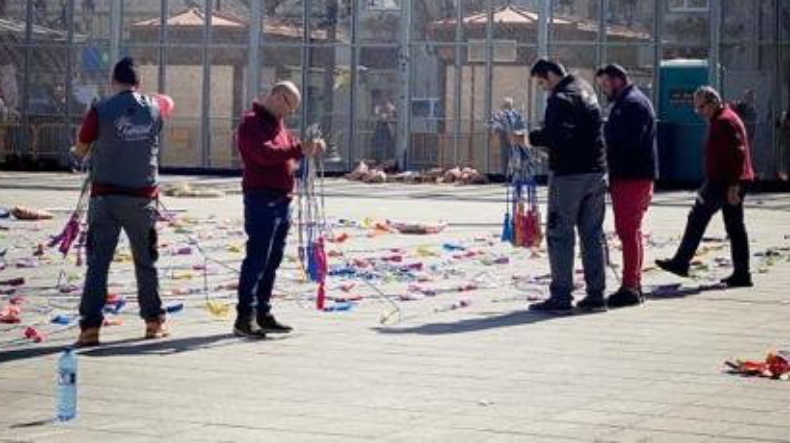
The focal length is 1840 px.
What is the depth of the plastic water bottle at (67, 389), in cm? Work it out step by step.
Edges: (67, 349), (67, 421)
Physical size ≈ 34.2 cm
Size in the image = 421 - 349 = 72 px
Depth = focal length × physical size / size in the image = 1840 × 34.2 / 72 = 874.0 cm
